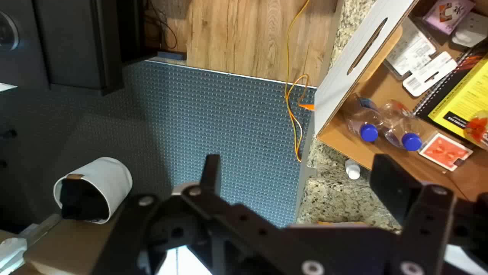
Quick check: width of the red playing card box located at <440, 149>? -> The red playing card box located at <440, 149> is roughly 2.6 inches across.
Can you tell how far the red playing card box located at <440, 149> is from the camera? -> The distance from the camera to the red playing card box located at <440, 149> comes out to 26.4 inches.
